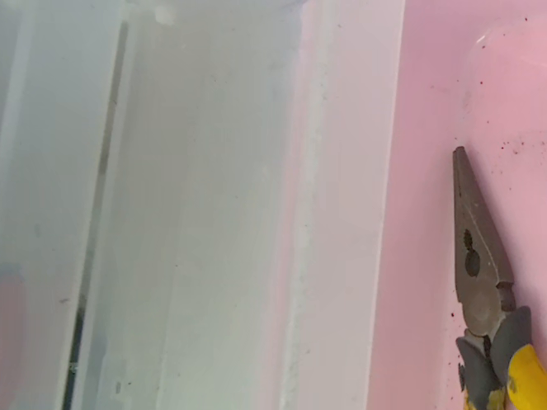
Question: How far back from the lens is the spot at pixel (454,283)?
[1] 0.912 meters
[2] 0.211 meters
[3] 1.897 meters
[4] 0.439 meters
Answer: 2

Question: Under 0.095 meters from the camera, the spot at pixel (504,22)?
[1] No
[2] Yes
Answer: 1

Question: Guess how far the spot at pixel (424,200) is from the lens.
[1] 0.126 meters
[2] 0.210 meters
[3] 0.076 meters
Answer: 2

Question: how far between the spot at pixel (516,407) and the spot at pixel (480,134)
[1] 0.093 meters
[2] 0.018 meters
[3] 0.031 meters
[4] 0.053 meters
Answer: 1

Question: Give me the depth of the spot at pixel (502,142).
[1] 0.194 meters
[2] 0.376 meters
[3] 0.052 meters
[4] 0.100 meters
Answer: 1

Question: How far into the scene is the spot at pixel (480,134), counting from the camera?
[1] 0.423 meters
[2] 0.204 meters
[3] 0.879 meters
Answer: 2

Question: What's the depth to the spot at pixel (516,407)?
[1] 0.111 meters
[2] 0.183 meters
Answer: 2

